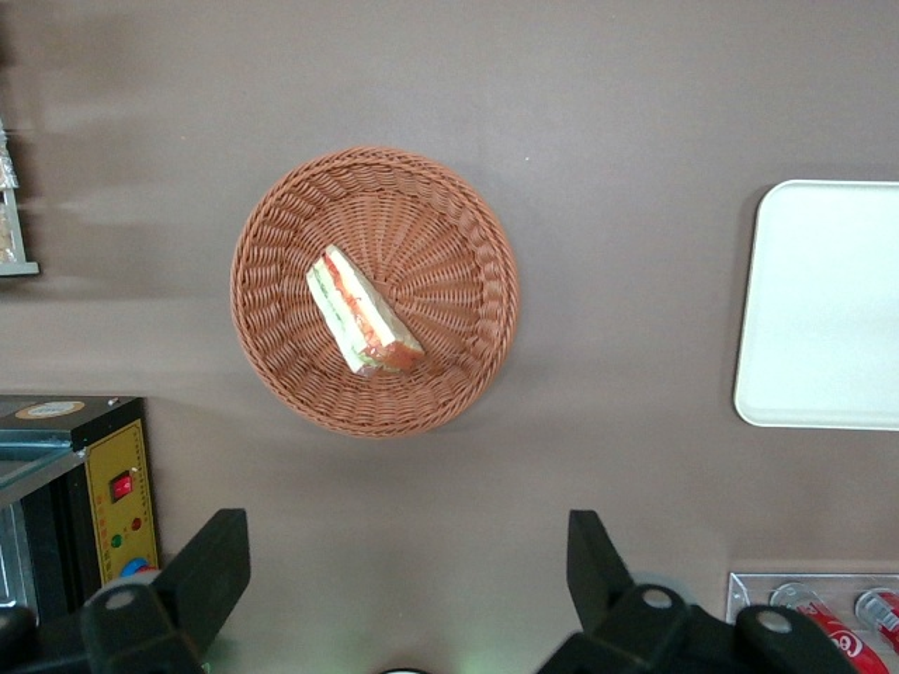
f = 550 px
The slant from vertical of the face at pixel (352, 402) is 38 deg.
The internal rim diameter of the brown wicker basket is 27.6 centimeters.
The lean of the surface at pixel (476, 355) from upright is 40 deg.
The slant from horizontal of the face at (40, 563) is 3 deg.
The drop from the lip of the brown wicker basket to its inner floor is 4.2 centimeters.
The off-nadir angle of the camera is 10 deg.
